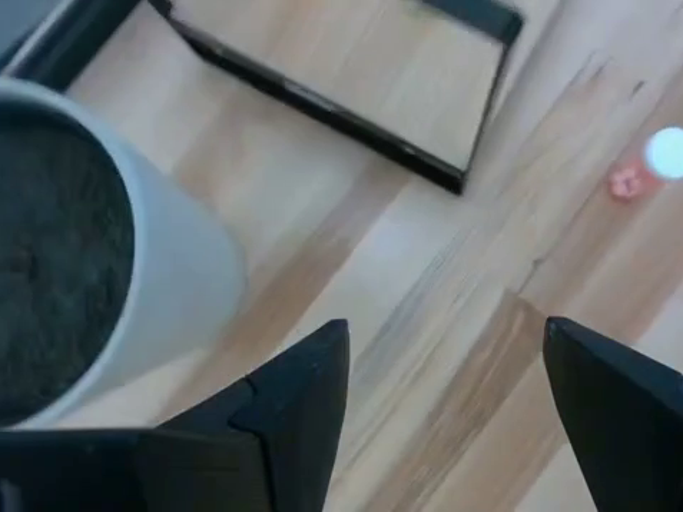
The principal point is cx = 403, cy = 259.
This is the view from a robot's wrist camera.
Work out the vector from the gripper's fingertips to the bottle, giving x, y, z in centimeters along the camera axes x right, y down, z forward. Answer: (12.4, -6.8, 12.4)
